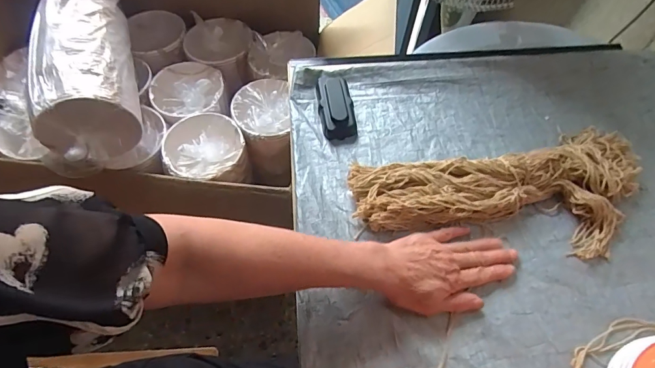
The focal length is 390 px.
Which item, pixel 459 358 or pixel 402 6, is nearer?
pixel 459 358

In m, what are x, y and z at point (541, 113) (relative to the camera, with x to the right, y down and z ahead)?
(0.341, -0.113, 0.614)

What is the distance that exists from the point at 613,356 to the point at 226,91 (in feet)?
2.714

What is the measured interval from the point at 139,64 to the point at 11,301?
31.13 inches

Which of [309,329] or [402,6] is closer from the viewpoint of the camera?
[309,329]

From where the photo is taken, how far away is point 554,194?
21.00 inches

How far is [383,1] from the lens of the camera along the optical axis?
34.88 inches

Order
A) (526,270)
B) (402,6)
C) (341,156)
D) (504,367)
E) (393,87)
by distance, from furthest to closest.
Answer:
(402,6), (393,87), (341,156), (526,270), (504,367)

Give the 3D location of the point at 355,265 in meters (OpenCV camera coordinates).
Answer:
(0.029, 0.086, 0.408)

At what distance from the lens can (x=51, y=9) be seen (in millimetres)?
698

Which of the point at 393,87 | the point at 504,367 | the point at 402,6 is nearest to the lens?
the point at 504,367

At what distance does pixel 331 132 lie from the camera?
571mm

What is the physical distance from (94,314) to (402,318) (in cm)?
31.6

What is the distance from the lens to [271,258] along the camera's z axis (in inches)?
14.80

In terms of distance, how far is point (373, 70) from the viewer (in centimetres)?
64.1

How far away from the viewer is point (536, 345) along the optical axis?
44.1 cm

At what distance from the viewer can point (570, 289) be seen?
0.471 meters

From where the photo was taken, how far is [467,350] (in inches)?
17.08

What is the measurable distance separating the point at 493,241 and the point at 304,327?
0.853 ft

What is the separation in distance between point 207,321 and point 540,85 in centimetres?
93.9

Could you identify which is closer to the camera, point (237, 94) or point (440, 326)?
point (440, 326)

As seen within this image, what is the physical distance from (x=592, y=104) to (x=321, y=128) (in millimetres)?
436

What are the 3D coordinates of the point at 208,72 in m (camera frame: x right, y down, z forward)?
(-0.273, -0.257, 0.886)
